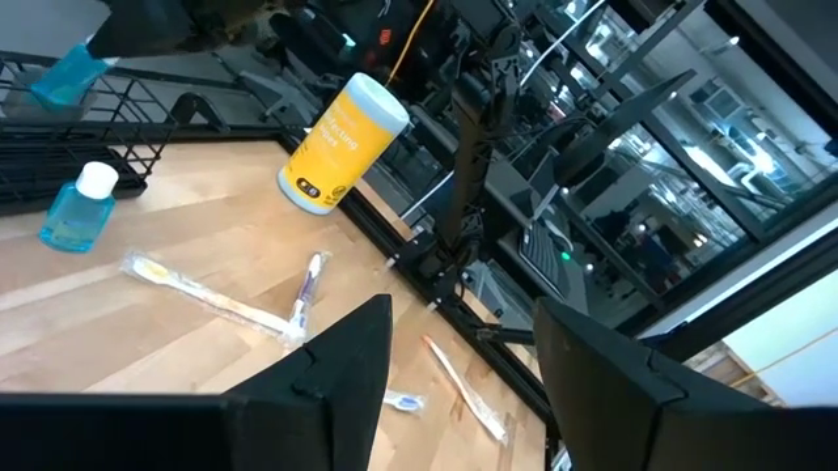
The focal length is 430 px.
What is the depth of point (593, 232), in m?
3.59
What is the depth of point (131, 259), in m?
0.40
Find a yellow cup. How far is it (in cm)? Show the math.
Position in the image: (343, 141)
Edge pixels: (316, 124), (366, 170)
Span in pixels = √((366 − 316)² + (170 − 124)²) = 68 px
True span ≈ 10.1 cm
Distance = focal length × true span ÷ span in pixels = 430 × 10.1 ÷ 68 = 63.9 cm
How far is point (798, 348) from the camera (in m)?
2.67
